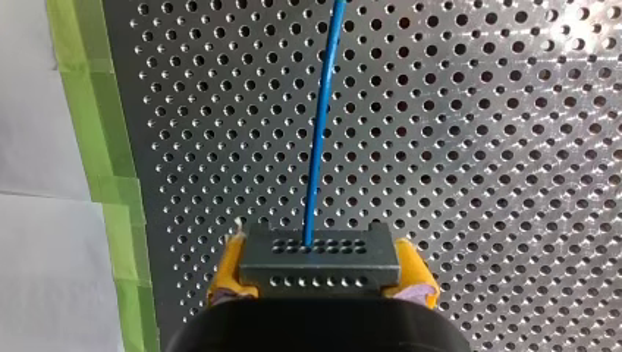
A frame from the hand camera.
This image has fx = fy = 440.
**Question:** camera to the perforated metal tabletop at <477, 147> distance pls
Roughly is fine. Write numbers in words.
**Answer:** thirty-five centimetres

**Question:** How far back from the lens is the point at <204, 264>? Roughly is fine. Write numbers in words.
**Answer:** forty-two centimetres

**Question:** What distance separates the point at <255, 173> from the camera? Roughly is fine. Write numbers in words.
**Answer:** thirty-eight centimetres

